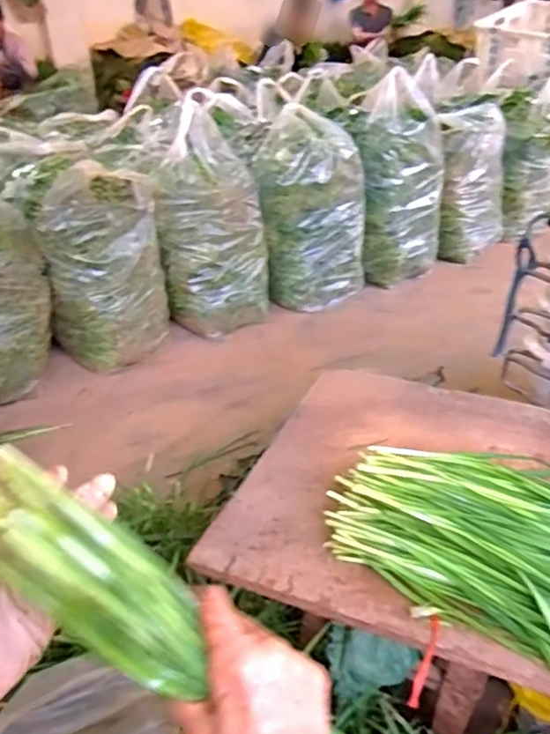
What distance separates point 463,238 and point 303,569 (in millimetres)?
1790

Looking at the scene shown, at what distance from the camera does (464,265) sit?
2160 millimetres

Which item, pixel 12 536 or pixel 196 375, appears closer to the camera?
pixel 12 536

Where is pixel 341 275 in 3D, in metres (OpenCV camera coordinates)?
(0.203, -0.279, 1.838)

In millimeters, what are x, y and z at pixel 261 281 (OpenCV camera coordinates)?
(-39, -247, 1739)

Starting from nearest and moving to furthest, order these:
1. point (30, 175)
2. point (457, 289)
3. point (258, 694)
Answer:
point (258, 694), point (30, 175), point (457, 289)

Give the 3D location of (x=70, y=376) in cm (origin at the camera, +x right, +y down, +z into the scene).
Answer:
(-53.1, 2.5, 156.0)

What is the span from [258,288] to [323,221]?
0.885ft

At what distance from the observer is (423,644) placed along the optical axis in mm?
518

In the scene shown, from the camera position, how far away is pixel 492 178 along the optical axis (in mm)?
2100

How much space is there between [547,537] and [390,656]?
25.8 centimetres

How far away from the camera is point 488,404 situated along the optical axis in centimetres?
83.2

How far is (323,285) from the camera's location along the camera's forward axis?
5.986 feet

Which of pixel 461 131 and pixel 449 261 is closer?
pixel 461 131

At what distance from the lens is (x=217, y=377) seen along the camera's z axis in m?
1.569

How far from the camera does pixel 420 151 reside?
5.989 feet

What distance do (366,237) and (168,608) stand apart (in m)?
1.694

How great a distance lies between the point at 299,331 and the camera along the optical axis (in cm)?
185.1

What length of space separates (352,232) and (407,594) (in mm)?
1391

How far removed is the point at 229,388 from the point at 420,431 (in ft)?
2.643

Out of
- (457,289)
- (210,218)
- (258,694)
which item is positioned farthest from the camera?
(457,289)

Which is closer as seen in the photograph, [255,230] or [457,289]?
[255,230]

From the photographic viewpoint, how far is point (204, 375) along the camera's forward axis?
1555mm
